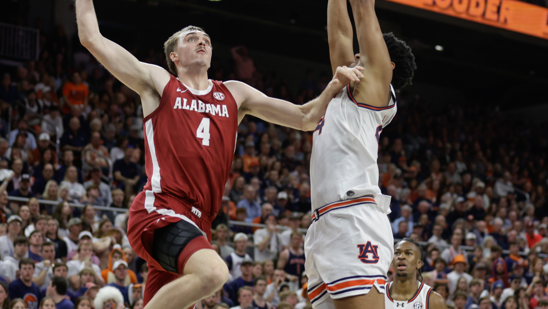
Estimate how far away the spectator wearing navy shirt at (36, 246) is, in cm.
998.4
